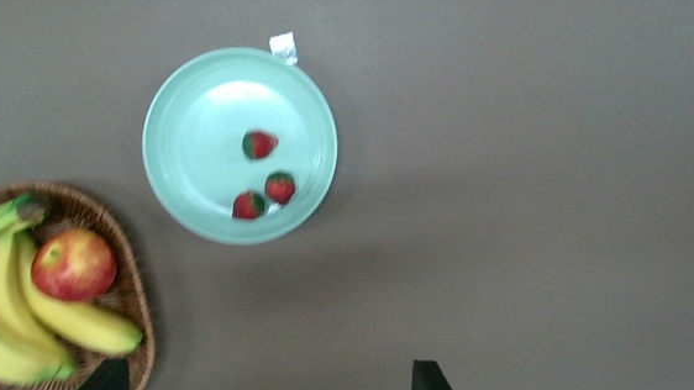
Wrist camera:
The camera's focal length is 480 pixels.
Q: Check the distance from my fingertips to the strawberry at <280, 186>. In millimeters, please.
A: 335 mm
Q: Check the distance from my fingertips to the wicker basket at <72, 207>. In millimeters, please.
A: 418 mm
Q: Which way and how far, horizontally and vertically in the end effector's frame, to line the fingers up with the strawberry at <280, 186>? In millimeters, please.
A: 13 mm left, 36 mm up
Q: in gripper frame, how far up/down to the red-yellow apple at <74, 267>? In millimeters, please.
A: 39 mm down
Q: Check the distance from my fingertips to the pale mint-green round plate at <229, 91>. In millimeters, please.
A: 376 mm
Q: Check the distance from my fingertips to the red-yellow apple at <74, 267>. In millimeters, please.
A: 362 mm
